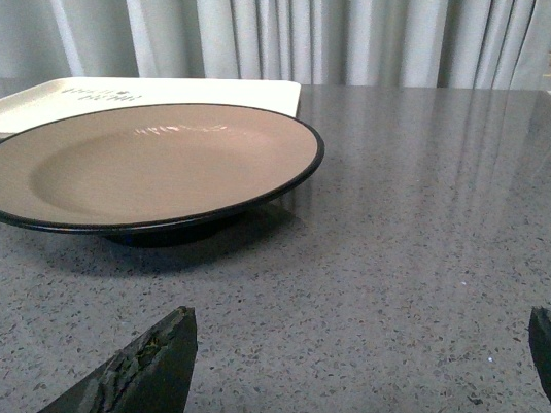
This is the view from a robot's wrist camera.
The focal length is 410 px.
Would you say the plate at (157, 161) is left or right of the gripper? Left.
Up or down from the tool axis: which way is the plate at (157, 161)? Down.
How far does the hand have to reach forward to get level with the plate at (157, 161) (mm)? 230 millimeters.
